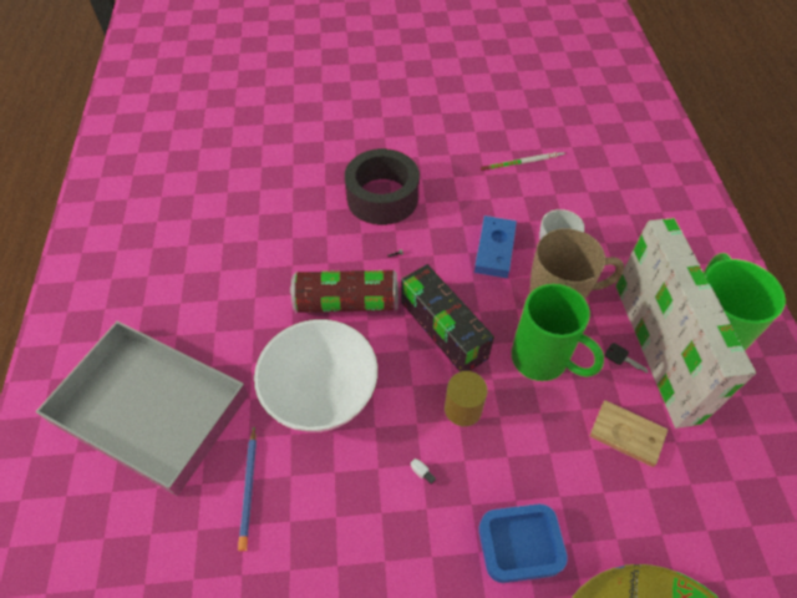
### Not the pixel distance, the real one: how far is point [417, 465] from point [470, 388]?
103 millimeters

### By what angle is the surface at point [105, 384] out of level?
0 deg

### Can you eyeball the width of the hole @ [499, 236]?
23 millimeters

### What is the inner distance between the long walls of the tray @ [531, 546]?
51 millimeters

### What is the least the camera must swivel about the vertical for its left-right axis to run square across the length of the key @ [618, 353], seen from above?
51 deg

